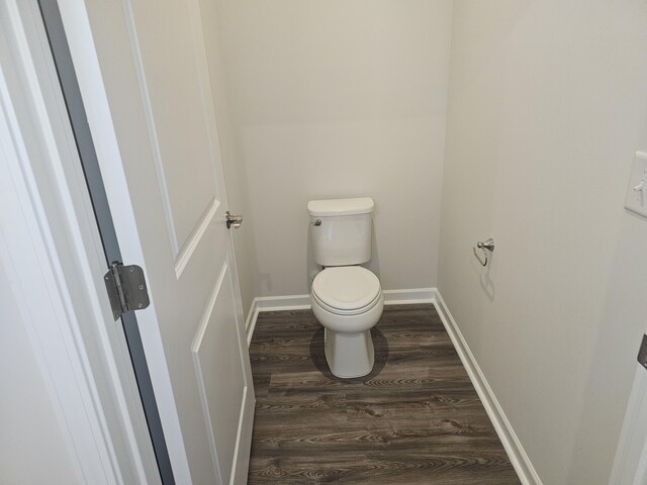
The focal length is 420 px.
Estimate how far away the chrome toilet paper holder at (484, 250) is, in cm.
173.1
